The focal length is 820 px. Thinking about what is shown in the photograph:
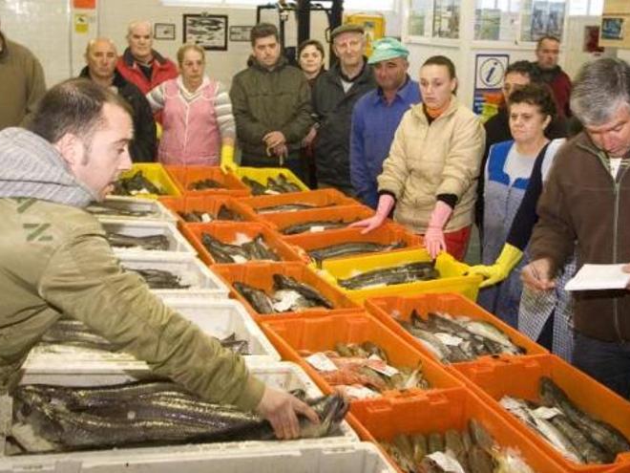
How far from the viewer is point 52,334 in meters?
3.09

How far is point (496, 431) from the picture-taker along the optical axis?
8.96 feet

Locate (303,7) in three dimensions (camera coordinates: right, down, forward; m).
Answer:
(-0.13, -2.51, 9.04)

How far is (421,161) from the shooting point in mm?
4826

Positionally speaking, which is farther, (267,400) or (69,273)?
(267,400)

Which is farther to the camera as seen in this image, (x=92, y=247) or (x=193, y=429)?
(x=193, y=429)

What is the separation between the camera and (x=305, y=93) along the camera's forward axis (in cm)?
649

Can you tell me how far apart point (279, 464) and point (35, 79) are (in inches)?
180

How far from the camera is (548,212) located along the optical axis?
11.0 ft

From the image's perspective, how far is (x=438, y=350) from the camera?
3.45 metres

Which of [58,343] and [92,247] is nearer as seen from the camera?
[92,247]

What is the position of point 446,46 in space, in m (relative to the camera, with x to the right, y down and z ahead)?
(1.55, -2.24, 9.68)

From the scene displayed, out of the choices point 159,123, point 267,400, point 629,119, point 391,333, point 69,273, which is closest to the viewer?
point 69,273

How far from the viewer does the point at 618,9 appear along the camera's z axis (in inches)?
280

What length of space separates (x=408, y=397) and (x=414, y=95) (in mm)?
2980

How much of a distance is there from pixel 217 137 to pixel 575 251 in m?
3.54

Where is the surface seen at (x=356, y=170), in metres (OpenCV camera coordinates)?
(0.29, -0.45, 5.65)

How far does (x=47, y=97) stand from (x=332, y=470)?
126 centimetres

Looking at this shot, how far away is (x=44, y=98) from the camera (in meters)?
2.03

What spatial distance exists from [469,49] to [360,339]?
6368mm

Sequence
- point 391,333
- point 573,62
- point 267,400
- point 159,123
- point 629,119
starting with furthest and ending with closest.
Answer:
point 573,62 > point 159,123 > point 391,333 > point 629,119 > point 267,400

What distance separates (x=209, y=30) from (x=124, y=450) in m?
8.96

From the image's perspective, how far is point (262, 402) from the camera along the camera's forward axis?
225 centimetres
